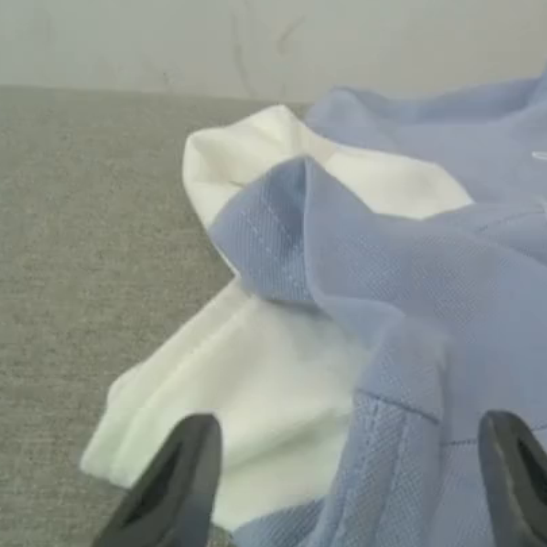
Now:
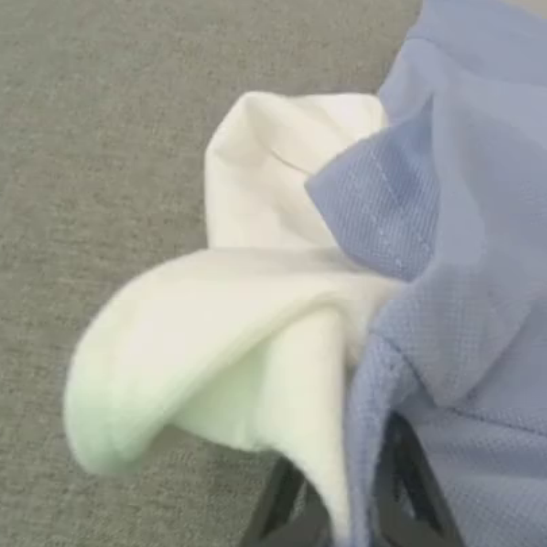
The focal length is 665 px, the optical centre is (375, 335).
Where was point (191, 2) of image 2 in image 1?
[125, 132]
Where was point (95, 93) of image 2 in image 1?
[23, 223]
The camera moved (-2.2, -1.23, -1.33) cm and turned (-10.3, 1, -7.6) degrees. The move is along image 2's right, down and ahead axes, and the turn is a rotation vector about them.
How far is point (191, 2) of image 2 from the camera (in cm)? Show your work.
Same point in image 1: (125, 132)
Lens distortion: small
Corrected for the turn = (125, 132) rotated by (10.3, -1, 7.6) degrees = (131, -46)
Parallax in x = 131 - 191 = -60 px
Pixels from centre = 131 - 375 = -244 px
Depth = (focal length * move right - pixels from centre * move ahead) / parallax = (665 * (-2.2) - (-244) * (-1.33)) / (-60) = (-1463 - 324.52) / (-60) = -1787.52 / (-60) = 29.8 cm
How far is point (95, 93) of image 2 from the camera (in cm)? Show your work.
Same point in image 1: (23, 223)
Lens distortion: small
Corrected for the turn = (23, 223) rotated by (10.3, -1, 7.6) degrees = (15, 43)
Parallax in x = 15 - 95 = -80 px
Pixels from centre = 15 - 375 = -360 px
Depth = (focal length * move right - pixels from centre * move ahead) / parallax = (665 * (-2.2) - (-360) * (-1.33)) / (-80) = (-1463 - 478.8) / (-80) = -1941.8 / (-80) = 24.3 cm
